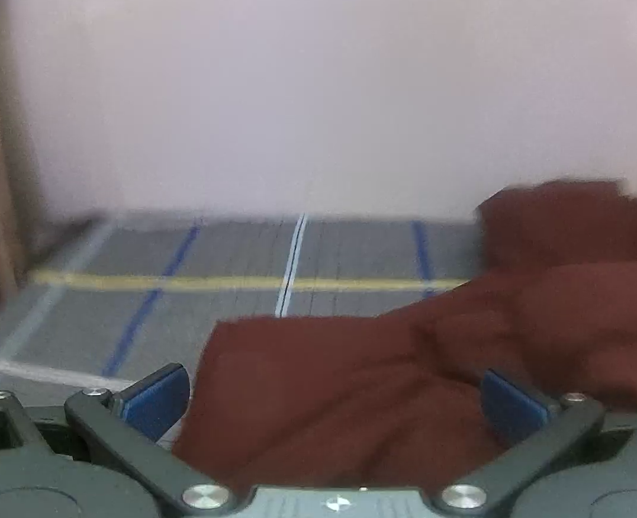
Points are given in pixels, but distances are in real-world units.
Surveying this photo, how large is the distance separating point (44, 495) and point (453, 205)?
1.305ft

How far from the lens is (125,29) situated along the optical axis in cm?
36.0

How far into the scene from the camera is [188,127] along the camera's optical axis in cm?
40.4

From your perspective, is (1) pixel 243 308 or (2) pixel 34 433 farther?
(1) pixel 243 308

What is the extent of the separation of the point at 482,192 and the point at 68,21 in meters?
0.458

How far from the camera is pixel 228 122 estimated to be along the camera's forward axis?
39.7 centimetres

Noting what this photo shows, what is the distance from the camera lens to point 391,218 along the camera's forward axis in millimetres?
396

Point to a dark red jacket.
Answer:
(609, 331)

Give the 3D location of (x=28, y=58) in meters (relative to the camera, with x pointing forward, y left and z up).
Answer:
(0.379, 0.329, 0.226)

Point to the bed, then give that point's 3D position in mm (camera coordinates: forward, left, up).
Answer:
[236, 270], at (341, 64, -9)

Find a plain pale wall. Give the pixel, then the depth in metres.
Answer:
(343,75), 0.362 metres

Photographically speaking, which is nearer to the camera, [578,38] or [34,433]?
[34,433]

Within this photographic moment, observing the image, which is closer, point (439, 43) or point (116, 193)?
point (439, 43)

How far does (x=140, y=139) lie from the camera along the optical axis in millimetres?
417

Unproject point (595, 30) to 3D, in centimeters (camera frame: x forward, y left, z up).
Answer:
(29.9, -24.6, 20.8)

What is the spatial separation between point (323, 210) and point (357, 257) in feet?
0.299

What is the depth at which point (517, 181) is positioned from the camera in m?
0.381

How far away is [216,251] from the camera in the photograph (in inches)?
14.56

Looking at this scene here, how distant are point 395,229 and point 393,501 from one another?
0.330 meters

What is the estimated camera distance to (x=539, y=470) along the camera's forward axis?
6.4 cm
